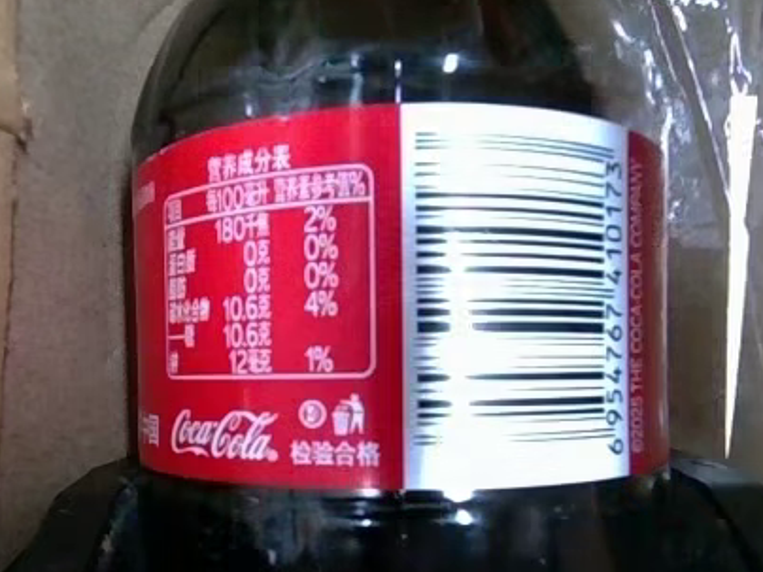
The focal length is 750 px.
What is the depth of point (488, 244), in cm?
6.3
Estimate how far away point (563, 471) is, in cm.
6.6
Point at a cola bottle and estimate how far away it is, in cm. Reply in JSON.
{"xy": [395, 295], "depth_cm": 6.3}
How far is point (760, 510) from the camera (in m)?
0.071
